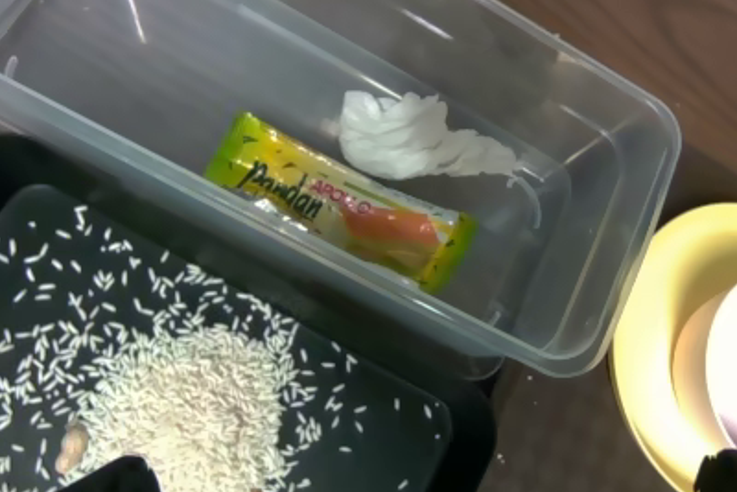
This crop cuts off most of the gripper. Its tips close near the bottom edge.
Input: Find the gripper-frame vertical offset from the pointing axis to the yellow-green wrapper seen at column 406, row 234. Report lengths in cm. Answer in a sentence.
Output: In the gripper frame, the vertical correction needed to align with the yellow-green wrapper seen at column 406, row 234 is 4.6 centimeters down.
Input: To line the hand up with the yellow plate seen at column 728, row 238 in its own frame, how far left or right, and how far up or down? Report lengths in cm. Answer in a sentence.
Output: In the tool frame, pointing the fingers straight at the yellow plate seen at column 728, row 238 calls for a shift of 18.7 centimeters to the right and 7.0 centimeters down.
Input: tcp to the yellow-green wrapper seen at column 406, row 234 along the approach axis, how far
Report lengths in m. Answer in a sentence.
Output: The remaining forward travel before the fingers are even with the yellow-green wrapper seen at column 406, row 234 is 0.216 meters.
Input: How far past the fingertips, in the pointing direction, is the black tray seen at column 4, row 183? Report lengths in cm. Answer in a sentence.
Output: Ignoring sideways offset, the black tray seen at column 4, row 183 is ahead of the fingertips along the tool axis by 19.9 centimeters.
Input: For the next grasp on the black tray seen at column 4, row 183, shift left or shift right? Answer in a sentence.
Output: With the gripper as reference, the black tray seen at column 4, row 183 sits to the left.
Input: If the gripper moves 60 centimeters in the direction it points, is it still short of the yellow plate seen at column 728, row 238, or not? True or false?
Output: false
